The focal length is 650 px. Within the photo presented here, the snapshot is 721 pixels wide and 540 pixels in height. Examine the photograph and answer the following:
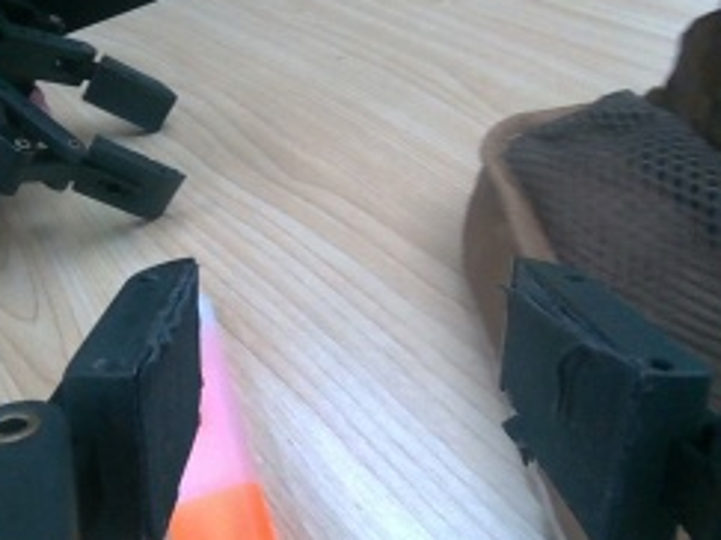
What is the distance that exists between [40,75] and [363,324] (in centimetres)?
19.6

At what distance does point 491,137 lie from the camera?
218 mm

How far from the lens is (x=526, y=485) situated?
173 mm

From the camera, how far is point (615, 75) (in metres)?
0.328

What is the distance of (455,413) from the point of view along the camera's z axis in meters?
0.190

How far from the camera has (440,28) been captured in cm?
38.5

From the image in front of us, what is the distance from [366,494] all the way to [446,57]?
0.256m

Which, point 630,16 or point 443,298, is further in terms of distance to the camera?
point 630,16

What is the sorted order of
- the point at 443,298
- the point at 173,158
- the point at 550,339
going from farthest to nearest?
the point at 173,158 > the point at 443,298 > the point at 550,339

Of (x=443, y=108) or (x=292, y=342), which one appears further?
(x=443, y=108)

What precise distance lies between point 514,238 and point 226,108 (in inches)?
7.95

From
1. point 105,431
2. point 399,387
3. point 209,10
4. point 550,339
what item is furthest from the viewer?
point 209,10

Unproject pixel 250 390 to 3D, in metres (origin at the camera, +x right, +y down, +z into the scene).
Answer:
(-0.035, 0.038, 0.201)

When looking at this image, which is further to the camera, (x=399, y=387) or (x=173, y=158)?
(x=173, y=158)

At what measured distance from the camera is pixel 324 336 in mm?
216

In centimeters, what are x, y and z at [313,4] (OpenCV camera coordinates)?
(-3.2, -17.8, 43.0)

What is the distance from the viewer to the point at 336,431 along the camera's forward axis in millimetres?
188

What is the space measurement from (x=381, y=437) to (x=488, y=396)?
0.113ft

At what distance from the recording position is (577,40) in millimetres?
359

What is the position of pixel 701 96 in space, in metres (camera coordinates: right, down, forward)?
(0.116, -0.060, 0.232)

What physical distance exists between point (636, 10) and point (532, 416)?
1.169 ft

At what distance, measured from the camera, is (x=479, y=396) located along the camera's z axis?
0.194 meters

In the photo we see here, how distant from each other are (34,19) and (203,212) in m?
0.124
